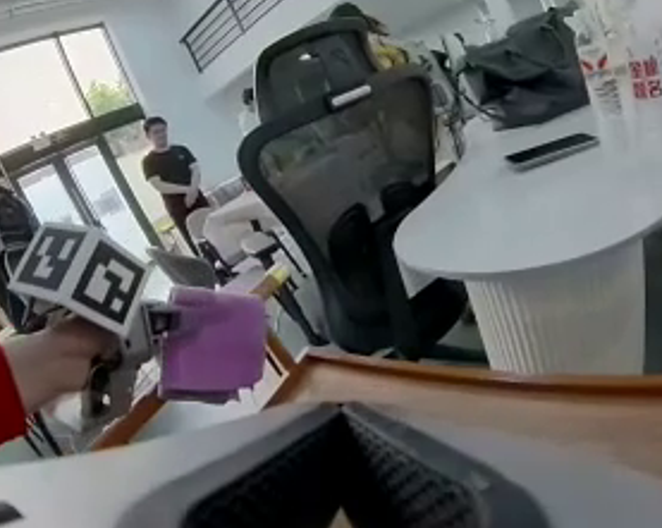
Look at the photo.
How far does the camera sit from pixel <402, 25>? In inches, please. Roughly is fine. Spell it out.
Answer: One hundred seventy inches.
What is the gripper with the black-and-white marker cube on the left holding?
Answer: A folded purple cloth
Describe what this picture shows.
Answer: In a bright indoor space, a hand-held gripper with a marker cube holds a purple cloth near a black mesh office chair and a white table with a phone and a dark bag on it, while a person in dark clothes stands in the background.
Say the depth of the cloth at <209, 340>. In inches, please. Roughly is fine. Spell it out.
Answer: Sixteen inches.
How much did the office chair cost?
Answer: I can't tell the chair's price from the photo.
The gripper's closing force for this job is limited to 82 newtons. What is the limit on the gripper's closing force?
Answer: 82 newtons
